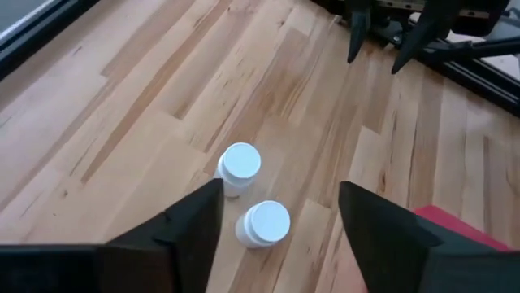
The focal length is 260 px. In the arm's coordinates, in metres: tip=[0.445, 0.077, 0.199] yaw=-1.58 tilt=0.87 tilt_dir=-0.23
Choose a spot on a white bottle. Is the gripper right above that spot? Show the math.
White bottle: at (262, 226)
Spot straight below the gripper: (225, 252)
Offset right in the picture ≈ 0.023 m
Offset up in the picture ≈ 0.014 m
Picture right, in the arm's axes = (cos(yaw), sin(yaw)) = (cos(-1.58), sin(-1.58)) = (-0.009, -1.000)
Picture up, in the arm's axes = (-sin(yaw), cos(yaw)) = (1.000, -0.009)
Move = offset right × picture right + offset up × picture up = 0.023 × (-0.009, -1.000) + 0.014 × (1.000, -0.009) = (0.014, -0.023) m
Goal = tip + move = (0.445, 0.077) + (0.014, -0.023) = (0.459, 0.054) m
Distance to move = √(0.014² + (-0.023)²) = 0.027 m
Lined up (within 0.02 m)? 0.027 ≥ 0.02, so no
